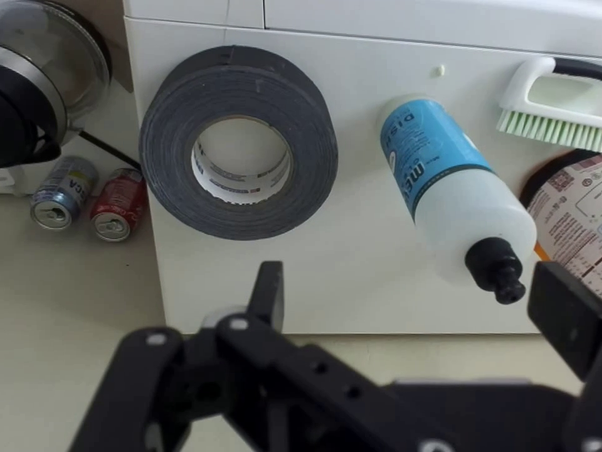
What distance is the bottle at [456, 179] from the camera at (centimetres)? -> About 27.2 cm.
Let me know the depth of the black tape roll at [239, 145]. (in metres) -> 0.404 m.
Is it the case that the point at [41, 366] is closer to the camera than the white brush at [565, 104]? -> no
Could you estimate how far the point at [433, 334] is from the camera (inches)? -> It's about 23.2 in away.
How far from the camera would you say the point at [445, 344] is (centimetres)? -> Looks like 58.2 cm.
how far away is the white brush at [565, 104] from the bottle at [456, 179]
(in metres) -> Just about 0.197 m.
